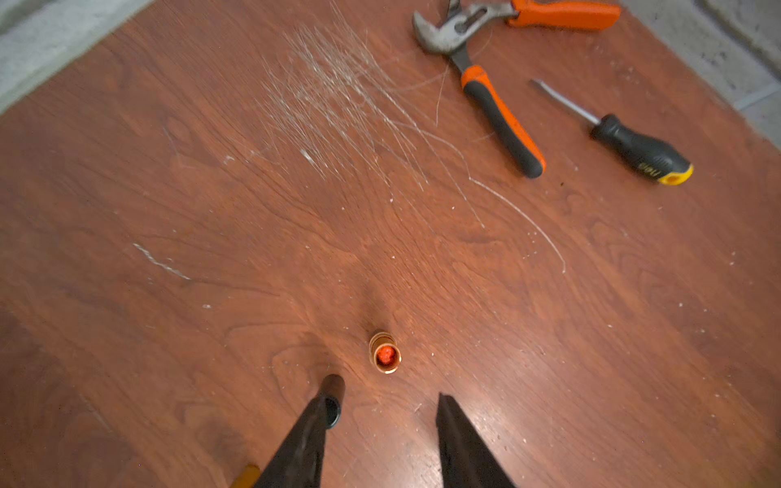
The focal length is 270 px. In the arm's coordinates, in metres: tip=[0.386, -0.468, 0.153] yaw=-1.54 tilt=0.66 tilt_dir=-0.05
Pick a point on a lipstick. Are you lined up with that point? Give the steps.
Lipstick: at (385, 354)
Spot straight below the gripper: (377, 359)
Gap right in the image ≈ 0.006 m
Gap up in the image ≈ 0.002 m
Image right, in the arm's axes = (cos(yaw), sin(yaw)) = (cos(-1.54), sin(-1.54)) = (0.031, -1.000)
Image up, in the arm's axes = (-sin(yaw), cos(yaw)) = (1.000, 0.031)
Move = gap right × image right + gap up × image up = 0.006 × (0.031, -1.000) + 0.002 × (1.000, 0.031) = (0.002, -0.006) m
New position = tip + move = (0.386, -0.468) + (0.002, -0.006) = (0.388, -0.474) m
Distance to move = √(0.002² + (-0.006)²) = 0.006 m
Lined up (within 0.02 m)? 0.006 < 0.02, so yes
